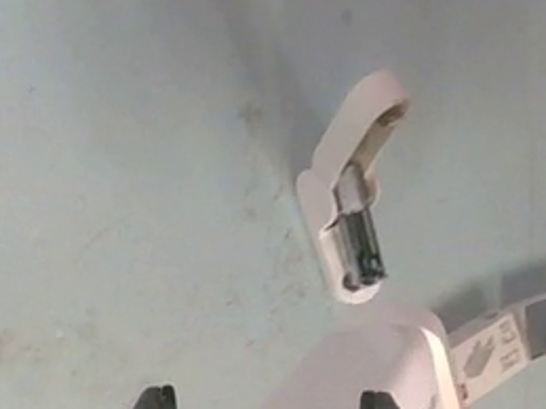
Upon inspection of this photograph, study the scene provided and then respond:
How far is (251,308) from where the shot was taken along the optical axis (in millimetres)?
388

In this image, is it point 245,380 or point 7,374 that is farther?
point 245,380

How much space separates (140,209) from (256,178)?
0.055 metres

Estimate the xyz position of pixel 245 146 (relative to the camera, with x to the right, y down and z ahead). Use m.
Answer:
(-0.012, -0.024, 0.392)

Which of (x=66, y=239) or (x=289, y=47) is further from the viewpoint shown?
(x=289, y=47)

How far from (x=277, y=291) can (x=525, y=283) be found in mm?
153

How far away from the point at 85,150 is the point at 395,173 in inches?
5.97

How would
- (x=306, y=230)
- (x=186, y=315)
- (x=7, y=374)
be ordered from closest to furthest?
(x=7, y=374)
(x=186, y=315)
(x=306, y=230)

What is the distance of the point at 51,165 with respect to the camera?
34.8cm

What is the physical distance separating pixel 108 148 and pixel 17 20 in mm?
57

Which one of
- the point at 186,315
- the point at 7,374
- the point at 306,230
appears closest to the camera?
the point at 7,374

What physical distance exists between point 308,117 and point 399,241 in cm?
7.5

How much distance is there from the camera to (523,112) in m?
0.477

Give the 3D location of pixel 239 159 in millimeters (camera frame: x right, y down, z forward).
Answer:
(-14, -19, 390)

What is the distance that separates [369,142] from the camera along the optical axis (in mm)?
379

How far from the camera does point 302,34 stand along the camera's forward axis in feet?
1.341

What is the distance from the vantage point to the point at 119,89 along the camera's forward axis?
0.363 meters

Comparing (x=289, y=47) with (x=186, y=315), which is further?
(x=289, y=47)

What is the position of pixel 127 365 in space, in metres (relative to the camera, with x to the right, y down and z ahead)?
(-0.058, 0.065, 0.358)

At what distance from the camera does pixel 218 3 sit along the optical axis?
1.274 feet

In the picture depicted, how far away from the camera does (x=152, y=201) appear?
0.368 meters

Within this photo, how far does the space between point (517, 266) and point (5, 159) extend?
26.6 cm

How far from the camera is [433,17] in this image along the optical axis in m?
0.448
